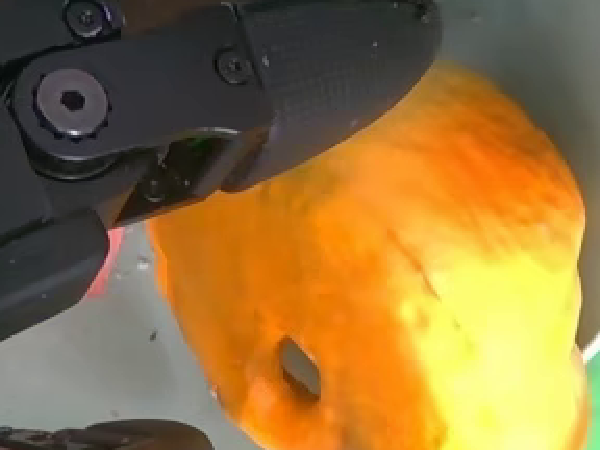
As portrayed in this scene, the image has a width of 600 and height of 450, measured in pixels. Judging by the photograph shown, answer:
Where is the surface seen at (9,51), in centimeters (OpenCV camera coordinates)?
(-2.7, -1.6, 7.6)

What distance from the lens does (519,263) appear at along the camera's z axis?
109 millimetres

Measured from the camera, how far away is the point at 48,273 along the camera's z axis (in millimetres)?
76

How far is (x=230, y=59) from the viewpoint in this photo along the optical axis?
0.286ft

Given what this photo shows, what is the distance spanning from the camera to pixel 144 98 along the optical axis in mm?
81

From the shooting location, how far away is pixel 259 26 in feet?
0.292

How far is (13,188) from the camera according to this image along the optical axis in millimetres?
74

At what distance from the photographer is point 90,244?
0.078m

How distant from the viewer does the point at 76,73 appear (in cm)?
7.7

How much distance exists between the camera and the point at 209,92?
8.5 cm

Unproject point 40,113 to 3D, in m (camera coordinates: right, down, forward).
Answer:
(-0.024, -0.010, 0.074)

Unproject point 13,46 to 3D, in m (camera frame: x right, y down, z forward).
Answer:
(-0.027, -0.016, 0.076)
